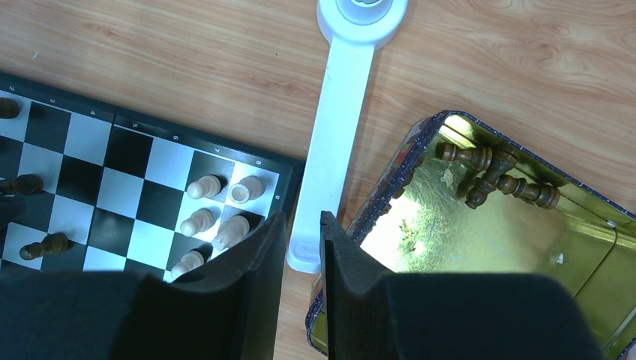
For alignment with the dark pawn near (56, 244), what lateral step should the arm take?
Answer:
18.6 cm left.
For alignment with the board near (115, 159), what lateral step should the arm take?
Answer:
14.1 cm left.
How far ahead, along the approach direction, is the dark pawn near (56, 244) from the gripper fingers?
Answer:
3.4 cm in the pointing direction.
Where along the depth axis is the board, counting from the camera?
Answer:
Looks like 23.6 cm.
